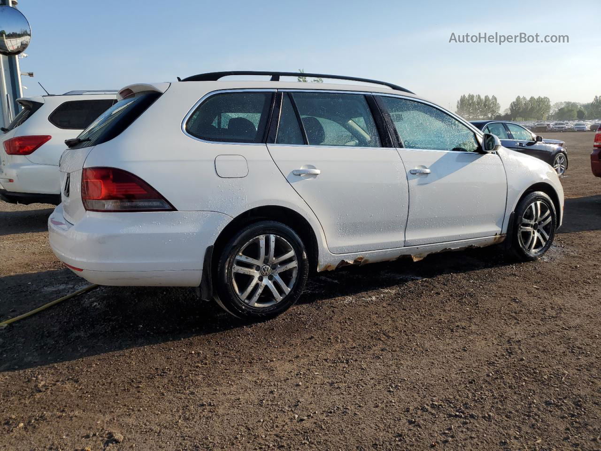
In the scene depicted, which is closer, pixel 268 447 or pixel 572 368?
pixel 268 447

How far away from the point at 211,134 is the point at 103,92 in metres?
5.25

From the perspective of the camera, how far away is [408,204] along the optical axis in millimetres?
4387

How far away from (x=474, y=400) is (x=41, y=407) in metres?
2.25

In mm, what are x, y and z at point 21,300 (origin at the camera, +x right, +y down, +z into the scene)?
(-2335, 626, 4359)

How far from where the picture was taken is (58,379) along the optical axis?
118 inches

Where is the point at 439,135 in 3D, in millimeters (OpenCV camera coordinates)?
(1268, -819, 4746)

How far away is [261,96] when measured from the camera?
156 inches

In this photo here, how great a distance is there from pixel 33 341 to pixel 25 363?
346mm

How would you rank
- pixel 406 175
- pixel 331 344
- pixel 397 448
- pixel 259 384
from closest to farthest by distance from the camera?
pixel 397 448, pixel 259 384, pixel 331 344, pixel 406 175

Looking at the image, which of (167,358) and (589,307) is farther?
(589,307)

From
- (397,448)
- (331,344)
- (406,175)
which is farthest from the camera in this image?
(406,175)

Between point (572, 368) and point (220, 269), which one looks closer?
point (572, 368)

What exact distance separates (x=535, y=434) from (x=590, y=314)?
190cm

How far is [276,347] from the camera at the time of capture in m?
3.45

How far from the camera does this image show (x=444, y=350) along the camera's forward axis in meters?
3.34

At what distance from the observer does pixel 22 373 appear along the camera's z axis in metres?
3.08

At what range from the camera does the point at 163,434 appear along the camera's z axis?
246 cm

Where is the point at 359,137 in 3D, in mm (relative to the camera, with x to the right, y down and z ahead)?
(485, -721, 4293)

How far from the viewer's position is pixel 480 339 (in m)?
3.51

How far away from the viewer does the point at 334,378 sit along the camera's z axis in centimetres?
299

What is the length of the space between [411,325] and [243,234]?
1384 millimetres

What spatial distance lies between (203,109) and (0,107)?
1330 cm
